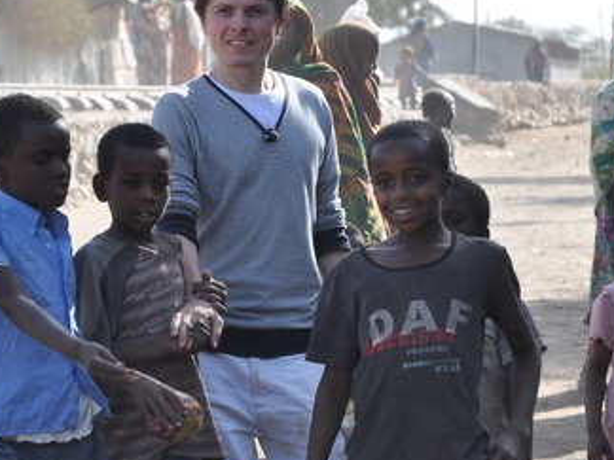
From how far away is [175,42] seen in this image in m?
33.7

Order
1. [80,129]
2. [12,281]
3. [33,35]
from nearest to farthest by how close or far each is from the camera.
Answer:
[12,281], [80,129], [33,35]

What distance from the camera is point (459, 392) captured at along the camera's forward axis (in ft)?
13.4

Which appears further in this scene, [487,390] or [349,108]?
[349,108]

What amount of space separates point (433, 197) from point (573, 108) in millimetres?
45565

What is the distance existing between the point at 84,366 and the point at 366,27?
3.88 m

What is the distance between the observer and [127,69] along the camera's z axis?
4017 cm

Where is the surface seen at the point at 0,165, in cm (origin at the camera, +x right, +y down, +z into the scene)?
(-75, -16, 445)

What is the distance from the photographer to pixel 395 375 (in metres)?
4.09

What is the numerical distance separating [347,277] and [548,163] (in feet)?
104

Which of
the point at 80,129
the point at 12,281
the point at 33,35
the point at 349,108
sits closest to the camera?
the point at 12,281

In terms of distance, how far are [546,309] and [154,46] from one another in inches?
761

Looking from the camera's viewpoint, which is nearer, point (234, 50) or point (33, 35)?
point (234, 50)

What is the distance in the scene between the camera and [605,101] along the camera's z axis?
405 inches

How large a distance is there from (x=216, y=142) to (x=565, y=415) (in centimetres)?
568

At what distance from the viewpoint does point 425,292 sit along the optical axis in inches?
162

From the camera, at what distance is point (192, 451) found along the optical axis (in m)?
4.55

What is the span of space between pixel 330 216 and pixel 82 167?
1822 centimetres

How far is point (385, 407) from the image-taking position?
13.4 feet

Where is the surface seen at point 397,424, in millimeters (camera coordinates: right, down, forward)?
(201, 437, 4088)

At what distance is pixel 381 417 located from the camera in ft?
13.5

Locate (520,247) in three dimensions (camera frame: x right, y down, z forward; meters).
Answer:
(2.37, 0.19, 20.35)

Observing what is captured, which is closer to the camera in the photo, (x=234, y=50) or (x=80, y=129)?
(x=234, y=50)
